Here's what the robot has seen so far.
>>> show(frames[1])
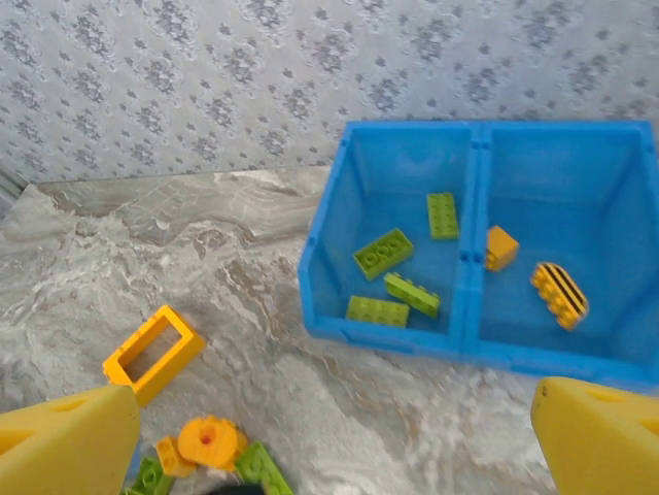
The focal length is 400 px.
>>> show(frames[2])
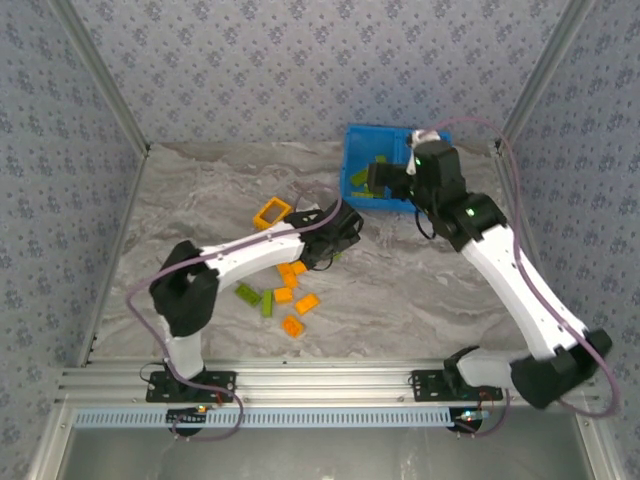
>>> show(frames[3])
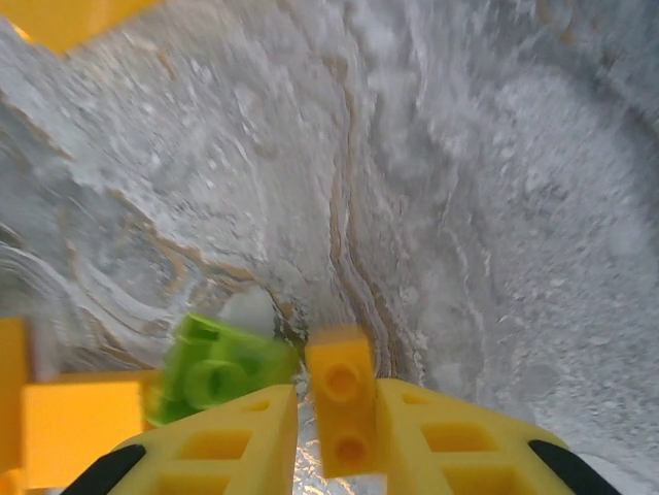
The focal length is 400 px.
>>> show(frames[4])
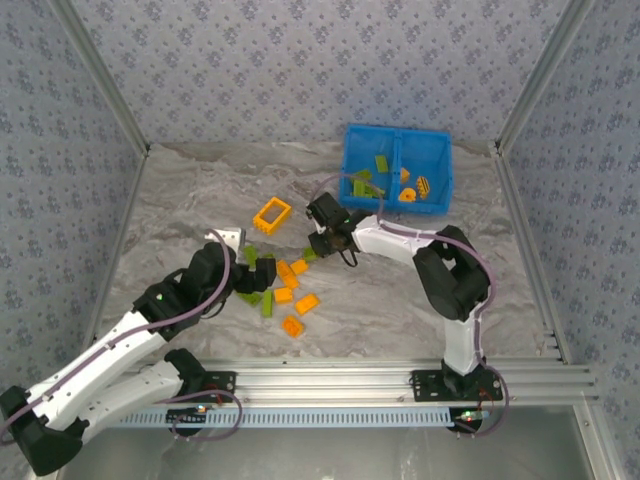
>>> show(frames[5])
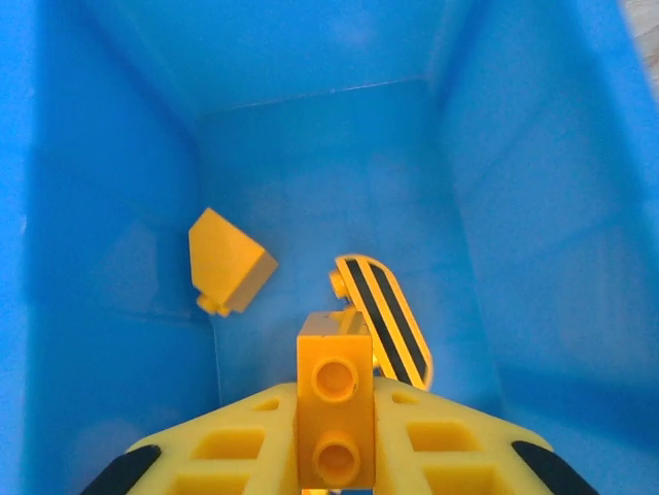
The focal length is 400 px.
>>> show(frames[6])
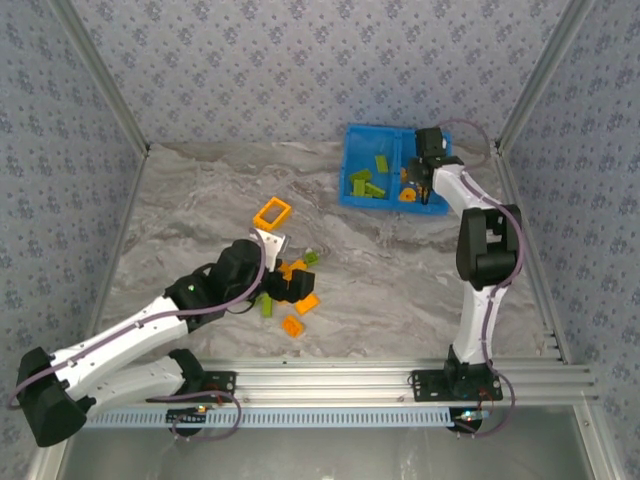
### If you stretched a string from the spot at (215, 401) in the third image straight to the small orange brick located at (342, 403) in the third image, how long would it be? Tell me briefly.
My estimate is 4.0 centimetres.

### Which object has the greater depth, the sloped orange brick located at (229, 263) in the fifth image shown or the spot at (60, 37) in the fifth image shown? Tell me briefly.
The sloped orange brick located at (229, 263) in the fifth image shown is further.

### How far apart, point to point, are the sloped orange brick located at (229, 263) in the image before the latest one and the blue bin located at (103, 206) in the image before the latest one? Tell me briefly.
Roughly 5.5 centimetres in a straight line.

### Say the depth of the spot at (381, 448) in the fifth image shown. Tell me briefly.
Roughly 6.9 centimetres from the viewpoint.

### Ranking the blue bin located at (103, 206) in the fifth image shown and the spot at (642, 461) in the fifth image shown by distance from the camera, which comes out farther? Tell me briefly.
The more distant is the blue bin located at (103, 206) in the fifth image shown.

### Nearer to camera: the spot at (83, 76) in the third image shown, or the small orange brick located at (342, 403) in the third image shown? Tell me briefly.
The small orange brick located at (342, 403) in the third image shown is nearer.

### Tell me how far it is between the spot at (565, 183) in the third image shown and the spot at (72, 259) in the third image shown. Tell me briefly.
Roughly 17.2 centimetres in a straight line.

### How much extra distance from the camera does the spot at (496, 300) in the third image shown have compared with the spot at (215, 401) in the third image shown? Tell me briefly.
The spot at (496, 300) in the third image shown sits 2.7 centimetres further back.

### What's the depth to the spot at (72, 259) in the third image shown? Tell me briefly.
Looks like 14.2 centimetres.

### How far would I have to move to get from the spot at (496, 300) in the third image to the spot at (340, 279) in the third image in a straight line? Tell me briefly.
About 5.2 centimetres, straight-line.

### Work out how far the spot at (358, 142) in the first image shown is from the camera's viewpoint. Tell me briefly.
Roughly 48.0 centimetres from the viewpoint.

